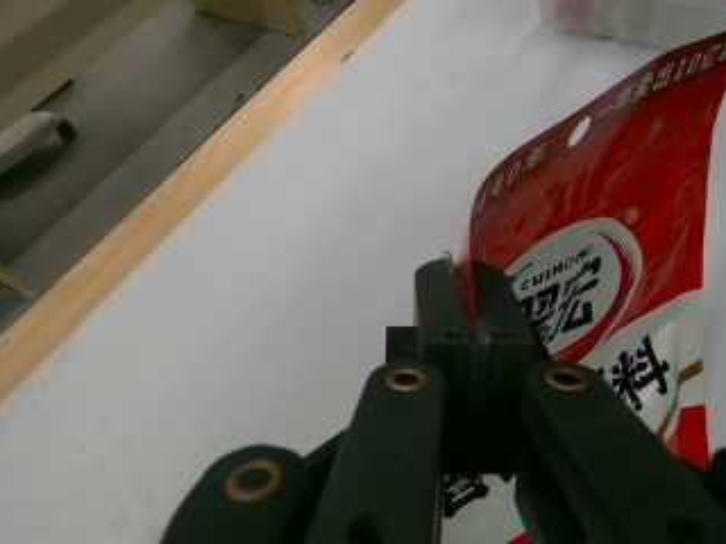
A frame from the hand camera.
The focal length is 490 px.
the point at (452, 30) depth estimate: 48.0 centimetres
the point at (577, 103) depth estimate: 38.5 centimetres
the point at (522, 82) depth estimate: 41.5 centimetres
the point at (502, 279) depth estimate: 10.7 centimetres
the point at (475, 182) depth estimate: 37.3 centimetres
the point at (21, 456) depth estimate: 35.9 centimetres
